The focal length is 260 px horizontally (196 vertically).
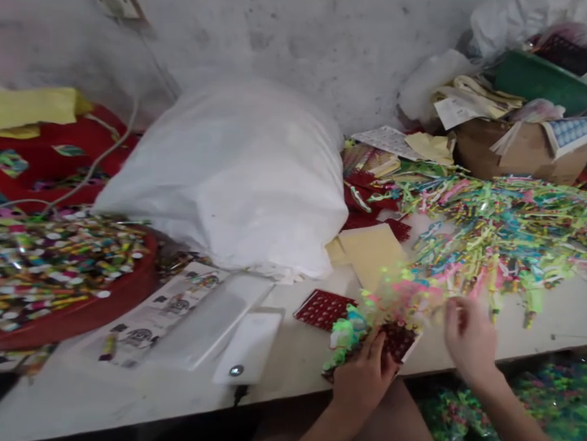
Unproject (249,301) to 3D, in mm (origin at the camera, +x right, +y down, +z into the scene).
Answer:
(-87, 225, 579)

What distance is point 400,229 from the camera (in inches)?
28.41

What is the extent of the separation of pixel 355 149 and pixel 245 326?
3.226ft

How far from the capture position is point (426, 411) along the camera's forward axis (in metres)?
0.538

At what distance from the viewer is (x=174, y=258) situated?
2.372ft

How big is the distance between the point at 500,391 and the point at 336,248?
531mm

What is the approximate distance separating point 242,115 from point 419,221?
57.3cm

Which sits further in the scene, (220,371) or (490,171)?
(490,171)

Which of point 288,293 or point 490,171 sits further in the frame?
point 490,171

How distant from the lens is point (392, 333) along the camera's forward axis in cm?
44.2

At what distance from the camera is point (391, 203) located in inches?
32.40

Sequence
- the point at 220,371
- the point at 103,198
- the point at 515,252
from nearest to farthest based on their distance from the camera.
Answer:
the point at 220,371 < the point at 515,252 < the point at 103,198

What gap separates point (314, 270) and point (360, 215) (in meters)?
0.380

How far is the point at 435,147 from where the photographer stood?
94.9 cm

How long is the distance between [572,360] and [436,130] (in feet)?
4.107

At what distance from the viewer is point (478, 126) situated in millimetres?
734

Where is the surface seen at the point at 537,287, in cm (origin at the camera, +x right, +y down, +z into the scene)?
(55.3, 20.1, 43.4)

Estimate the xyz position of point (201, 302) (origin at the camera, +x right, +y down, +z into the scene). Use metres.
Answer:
(-0.176, 0.223, 0.598)

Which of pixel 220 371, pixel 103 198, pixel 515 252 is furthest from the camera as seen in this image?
pixel 103 198

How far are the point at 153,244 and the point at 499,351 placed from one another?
72.5 cm

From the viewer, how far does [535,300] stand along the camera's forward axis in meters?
0.415

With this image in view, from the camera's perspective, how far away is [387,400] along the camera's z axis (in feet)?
1.229
